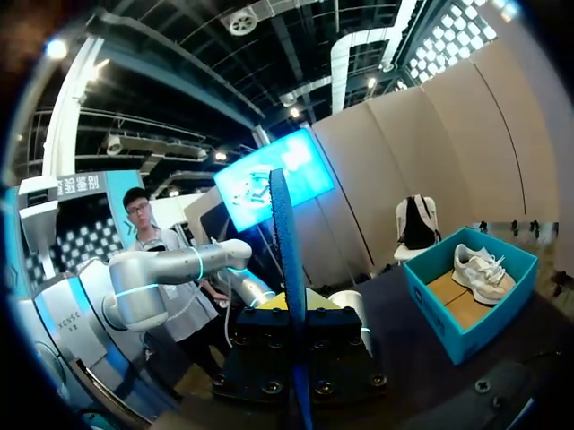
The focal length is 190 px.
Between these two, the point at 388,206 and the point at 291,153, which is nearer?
the point at 291,153

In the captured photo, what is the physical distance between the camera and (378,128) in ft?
5.413

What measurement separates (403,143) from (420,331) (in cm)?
181.3

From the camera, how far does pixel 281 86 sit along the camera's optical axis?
451.6cm

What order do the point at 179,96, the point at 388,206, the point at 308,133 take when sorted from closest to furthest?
the point at 308,133
the point at 388,206
the point at 179,96

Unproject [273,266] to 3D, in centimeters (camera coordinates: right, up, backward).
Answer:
(-30.3, -54.0, -215.3)

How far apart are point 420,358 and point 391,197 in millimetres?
1709

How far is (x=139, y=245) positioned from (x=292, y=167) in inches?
55.10

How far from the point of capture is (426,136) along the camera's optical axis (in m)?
1.548

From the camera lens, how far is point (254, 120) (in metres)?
5.439

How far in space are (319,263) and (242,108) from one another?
5.150 metres

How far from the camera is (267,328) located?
0.073 m

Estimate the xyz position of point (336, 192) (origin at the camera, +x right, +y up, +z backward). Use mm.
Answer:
(374, 287, -1883)

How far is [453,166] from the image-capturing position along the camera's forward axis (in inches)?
60.71

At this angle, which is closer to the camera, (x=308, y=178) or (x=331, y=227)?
(x=308, y=178)

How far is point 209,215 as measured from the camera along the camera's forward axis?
245.9cm

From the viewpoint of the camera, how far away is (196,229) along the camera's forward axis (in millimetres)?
2603
